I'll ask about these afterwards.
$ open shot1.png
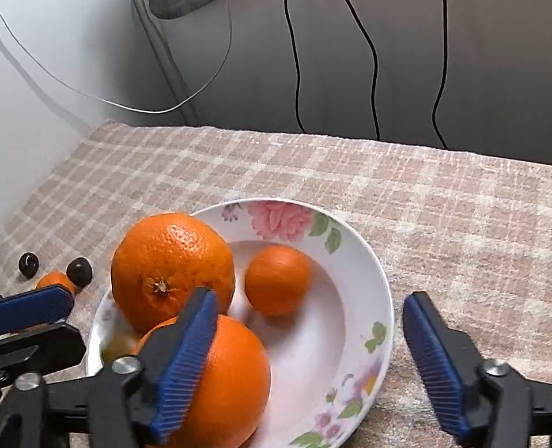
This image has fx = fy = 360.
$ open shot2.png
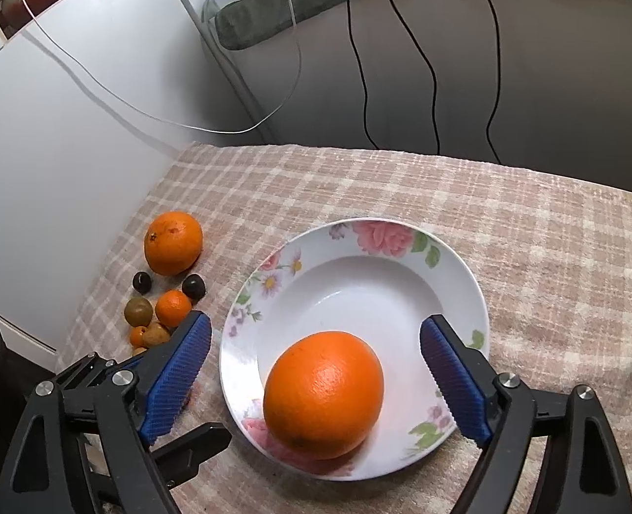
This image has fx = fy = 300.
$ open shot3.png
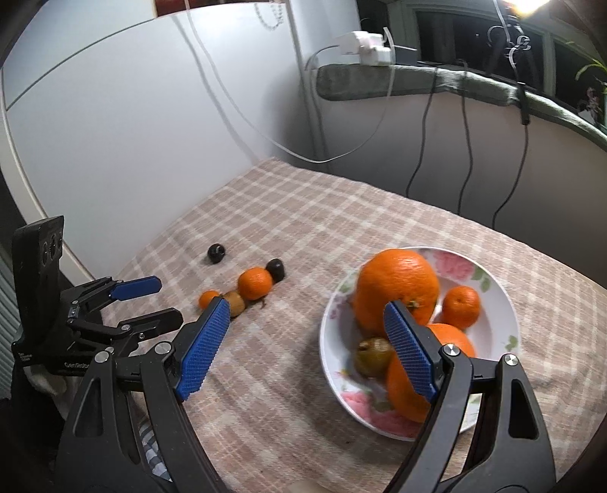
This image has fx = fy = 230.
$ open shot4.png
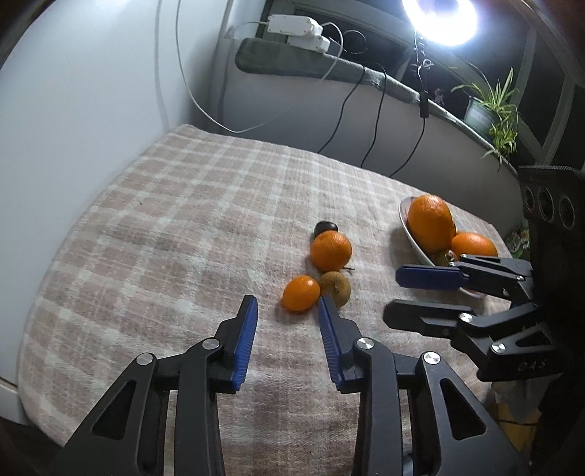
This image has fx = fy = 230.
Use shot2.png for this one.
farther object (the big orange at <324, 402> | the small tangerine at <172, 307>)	the small tangerine
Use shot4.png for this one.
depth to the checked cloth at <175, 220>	7.6 inches
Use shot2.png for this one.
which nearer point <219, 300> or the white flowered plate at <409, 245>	the white flowered plate at <409, 245>
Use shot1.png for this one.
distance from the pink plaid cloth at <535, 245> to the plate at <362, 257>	4.6 inches
